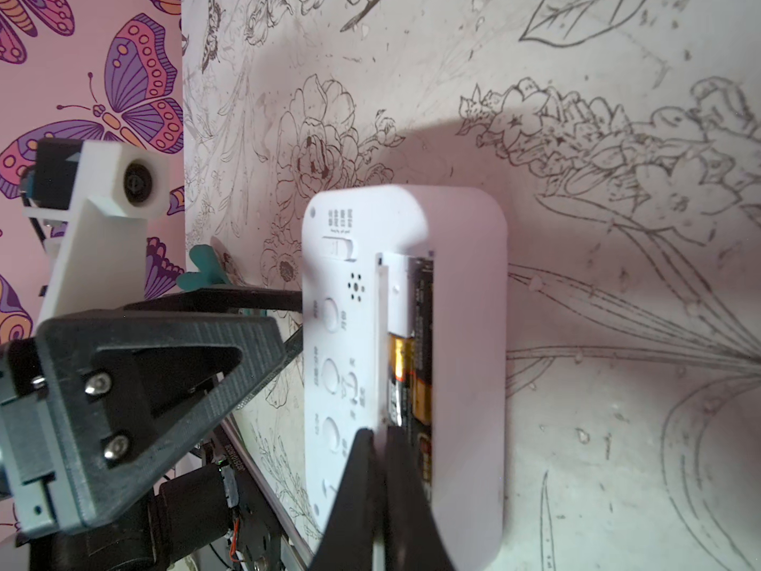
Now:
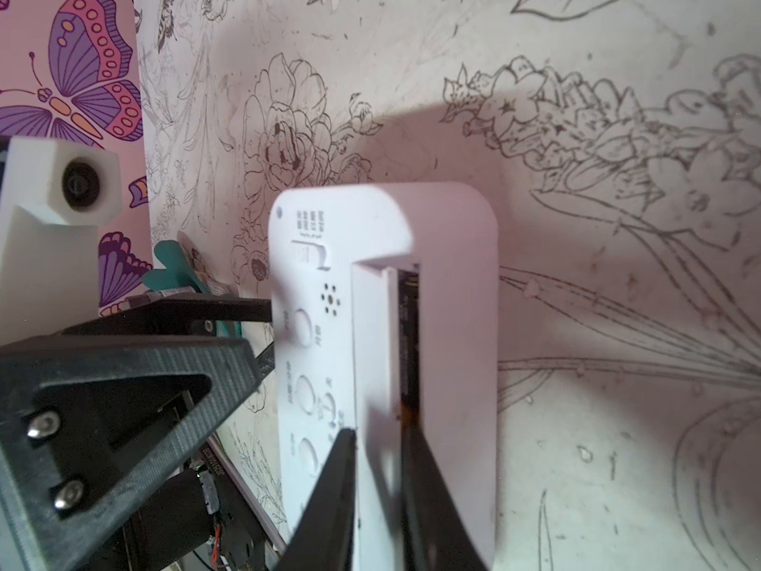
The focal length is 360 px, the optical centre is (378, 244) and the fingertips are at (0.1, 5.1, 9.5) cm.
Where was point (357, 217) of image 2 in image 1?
[382, 213]
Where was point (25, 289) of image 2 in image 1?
[89, 271]
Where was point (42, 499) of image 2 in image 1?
[94, 449]
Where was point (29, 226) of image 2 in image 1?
[95, 217]
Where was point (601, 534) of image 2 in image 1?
[597, 512]
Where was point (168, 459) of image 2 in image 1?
[202, 421]
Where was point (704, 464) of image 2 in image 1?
[688, 441]
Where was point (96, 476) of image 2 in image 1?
[139, 435]
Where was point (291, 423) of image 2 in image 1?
[316, 404]
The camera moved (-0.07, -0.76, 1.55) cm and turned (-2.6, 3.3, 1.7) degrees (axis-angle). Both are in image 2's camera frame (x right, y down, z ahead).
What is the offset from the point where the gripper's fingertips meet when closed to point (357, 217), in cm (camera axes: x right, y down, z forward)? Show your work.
In image 1: (382, 213)
Lens distortion: small
With the camera's turn undone = (382, 213) rotated by (2.6, -3.3, -1.7) degrees = (360, 197)
Shift in y = 197 - 217 = -20 px
Pixels from centre = 197 - 244 = -47 px
Depth = (focal length * move down - pixels from centre * move ahead) / shift = (360 * (-0.76) - (-47) * 1.55) / (-20) = (-273.6 - (-72.85)) / (-20) = -200.75 / (-20) = 10.0 cm
Right of the camera = (x - centre x) * depth / focal length = (357 - 378) * 10.0 / 360 = -0.6 cm
Down from the camera = (y - centre y) * depth / focal length = (217 - 244) * 10.0 / 360 = -0.8 cm
From the fingertips = (right, down, depth) - fingertips = (-0.6, -0.8, 10.0) - (0.1, 5.1, 9.5) = (-0.7, -5.9, 0.5) cm
Would closing now pinch that exact spot? no
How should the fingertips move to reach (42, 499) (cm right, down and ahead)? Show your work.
In image 1: (94, 449)
Lens distortion: small
With the camera's turn undone = (94, 449) rotated by (2.6, -3.3, -1.7) degrees = (73, 446)
Shift in y = 446 - 499 = -53 px
Pixels from centre = 446 - 244 = 202 px
Depth = (focal length * move down - pixels from centre * move ahead) / shift = (360 * (-0.76) - 202 * 1.55) / (-53) = (-273.6 - 313.1) / (-53) = -586.7 / (-53) = 11.1 cm
Right of the camera ~ -10.4 cm
Down from the camera ~ 7.4 cm
From the fingertips = (right, down, depth) - fingertips = (-10.4, 7.4, 11.1) - (0.1, 5.1, 9.5) = (-10.5, 2.3, 1.6) cm
Would closing now pinch that exact spot? no
